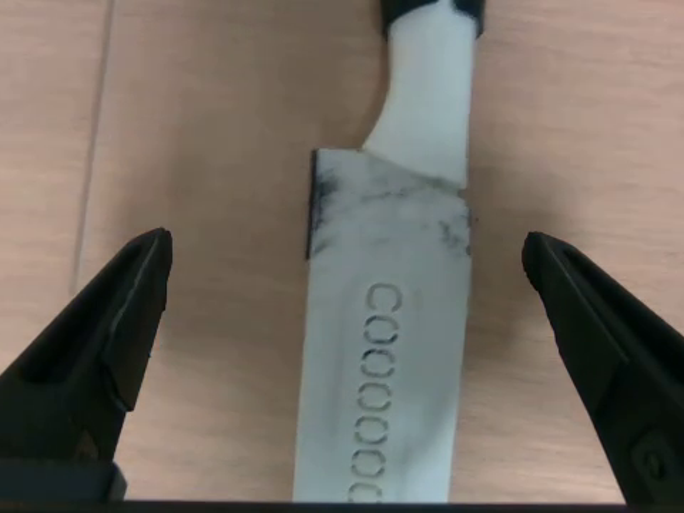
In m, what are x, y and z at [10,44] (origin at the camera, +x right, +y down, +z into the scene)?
(-0.107, -0.068, 0.143)

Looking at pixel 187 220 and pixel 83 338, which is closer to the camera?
pixel 83 338

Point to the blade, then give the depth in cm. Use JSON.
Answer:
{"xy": [391, 355], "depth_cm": 12.5}

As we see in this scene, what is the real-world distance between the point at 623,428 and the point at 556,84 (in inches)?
4.28

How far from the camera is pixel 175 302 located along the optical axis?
138 mm

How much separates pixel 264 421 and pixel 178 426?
2.6 centimetres

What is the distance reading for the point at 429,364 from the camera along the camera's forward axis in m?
0.126

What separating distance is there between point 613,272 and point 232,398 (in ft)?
0.404

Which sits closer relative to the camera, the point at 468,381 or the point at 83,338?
the point at 83,338

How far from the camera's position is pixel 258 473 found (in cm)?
13.5

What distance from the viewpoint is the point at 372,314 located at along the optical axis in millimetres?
124

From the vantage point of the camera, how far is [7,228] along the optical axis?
0.137 meters

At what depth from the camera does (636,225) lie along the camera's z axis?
15.0 centimetres

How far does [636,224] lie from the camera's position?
0.491ft

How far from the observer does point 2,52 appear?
142 millimetres

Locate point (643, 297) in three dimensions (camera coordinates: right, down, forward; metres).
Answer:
(0.093, 0.013, 0.148)

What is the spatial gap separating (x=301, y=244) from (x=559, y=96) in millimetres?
96
